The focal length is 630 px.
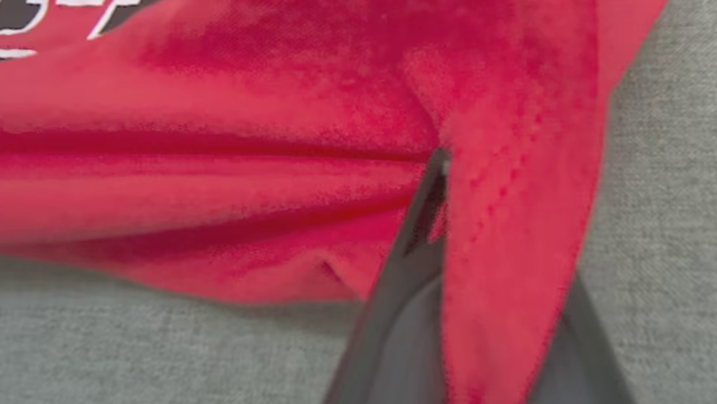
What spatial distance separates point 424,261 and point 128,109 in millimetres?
100

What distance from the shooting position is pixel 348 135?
0.139 m

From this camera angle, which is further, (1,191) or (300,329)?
(1,191)

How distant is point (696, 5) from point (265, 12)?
103 mm

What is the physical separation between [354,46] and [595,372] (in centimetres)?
8.6

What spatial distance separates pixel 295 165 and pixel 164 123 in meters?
0.032

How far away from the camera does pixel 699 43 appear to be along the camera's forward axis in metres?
0.137

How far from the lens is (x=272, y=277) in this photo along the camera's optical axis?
145mm

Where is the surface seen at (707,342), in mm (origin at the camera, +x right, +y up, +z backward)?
(66, -27, -116)

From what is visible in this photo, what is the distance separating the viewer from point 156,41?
0.155 meters

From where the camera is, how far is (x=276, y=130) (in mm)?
143

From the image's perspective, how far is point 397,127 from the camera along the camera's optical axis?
135mm

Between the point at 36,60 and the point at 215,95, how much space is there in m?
0.057

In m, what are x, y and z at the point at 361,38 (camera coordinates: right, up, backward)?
(0.000, 0.033, -0.127)

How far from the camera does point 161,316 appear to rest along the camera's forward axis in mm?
158

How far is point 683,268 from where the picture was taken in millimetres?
122

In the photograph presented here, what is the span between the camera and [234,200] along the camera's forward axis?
14.6cm

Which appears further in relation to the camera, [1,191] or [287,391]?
[1,191]

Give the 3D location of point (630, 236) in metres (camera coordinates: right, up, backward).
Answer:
(0.056, -0.008, -0.127)

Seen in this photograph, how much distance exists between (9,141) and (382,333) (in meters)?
0.135
